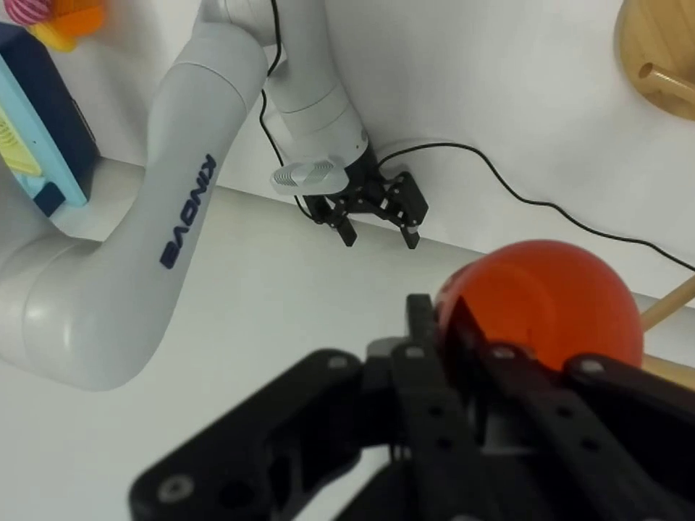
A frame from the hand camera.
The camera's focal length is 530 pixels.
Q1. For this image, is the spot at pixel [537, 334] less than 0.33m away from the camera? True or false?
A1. True

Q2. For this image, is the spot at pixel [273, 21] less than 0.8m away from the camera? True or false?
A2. True

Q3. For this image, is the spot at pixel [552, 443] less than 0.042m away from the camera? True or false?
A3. False

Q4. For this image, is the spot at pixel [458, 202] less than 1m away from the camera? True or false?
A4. True

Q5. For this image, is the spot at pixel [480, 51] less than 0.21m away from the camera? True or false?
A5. False

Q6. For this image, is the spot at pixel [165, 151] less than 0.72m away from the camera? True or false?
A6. True

